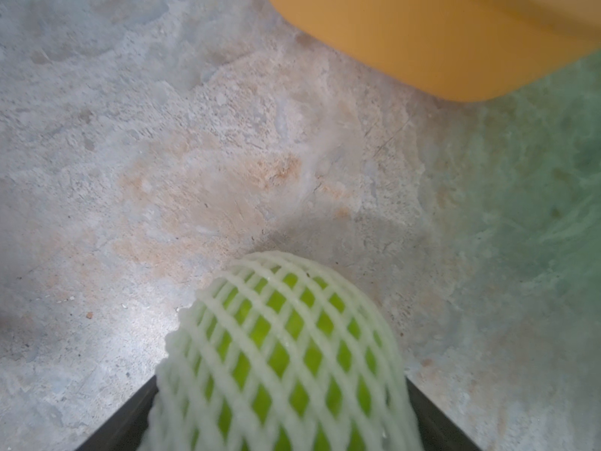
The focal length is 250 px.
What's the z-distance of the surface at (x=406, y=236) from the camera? About 13.6 cm
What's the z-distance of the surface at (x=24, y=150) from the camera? About 11.8 cm
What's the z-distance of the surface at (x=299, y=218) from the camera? About 13.1 cm
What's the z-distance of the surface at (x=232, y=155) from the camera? About 12.8 cm
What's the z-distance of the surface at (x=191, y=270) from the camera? About 12.6 cm
